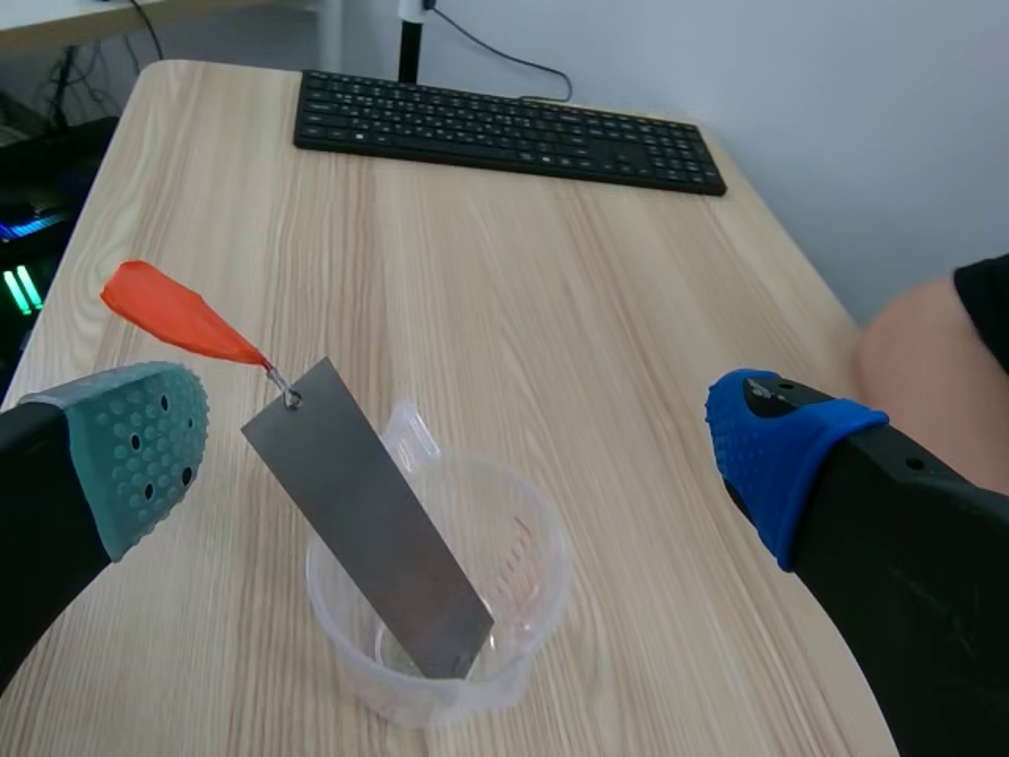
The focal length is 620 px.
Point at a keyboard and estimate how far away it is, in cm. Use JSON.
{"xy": [349, 114], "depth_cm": 55.1}
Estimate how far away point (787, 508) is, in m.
0.094
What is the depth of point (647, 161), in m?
0.613
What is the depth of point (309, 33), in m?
0.874
